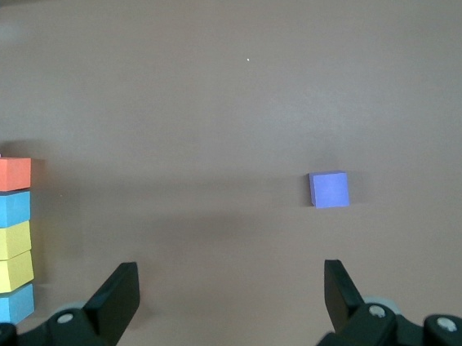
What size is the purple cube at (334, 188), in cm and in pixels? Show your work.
True span ≈ 6.3 cm
Opposite edges: (311, 191), (347, 187)
Span in pixels = sqrt((347 - 311)^2 + (191 - 187)^2) = 36 px
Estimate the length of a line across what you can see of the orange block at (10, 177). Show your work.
True span ≈ 6.2 cm
Opposite edges: (10, 157), (10, 190)
Span in pixels = 190 - 157 = 33 px
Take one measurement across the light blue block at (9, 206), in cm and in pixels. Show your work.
True span ≈ 6.4 cm
Opposite edges: (9, 192), (9, 226)
Span in pixels = 226 - 192 = 34 px
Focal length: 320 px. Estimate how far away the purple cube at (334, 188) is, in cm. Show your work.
Depth = focal length * true span / span in pixels = 320 * 6.3 / 36 = 56.0 cm
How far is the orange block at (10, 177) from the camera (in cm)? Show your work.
Depth = focal length * true span / span in pixels = 320 * 6.2 / 33 = 60.1 cm
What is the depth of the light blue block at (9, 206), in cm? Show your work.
Depth = focal length * true span / span in pixels = 320 * 6.4 / 34 = 60.2 cm
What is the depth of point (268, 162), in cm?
62.4
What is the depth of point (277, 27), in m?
0.613
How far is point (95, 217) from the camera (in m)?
0.643
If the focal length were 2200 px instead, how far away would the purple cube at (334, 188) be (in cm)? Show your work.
Depth = focal length * true span / span in pixels = 2200 * 6.3 / 36 = 385.0 cm
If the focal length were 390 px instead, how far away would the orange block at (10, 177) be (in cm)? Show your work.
Depth = focal length * true span / span in pixels = 390 * 6.2 / 33 = 73.3 cm
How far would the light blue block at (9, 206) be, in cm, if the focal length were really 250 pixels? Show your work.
Depth = focal length * true span / span in pixels = 250 * 6.4 / 34 = 47.1 cm
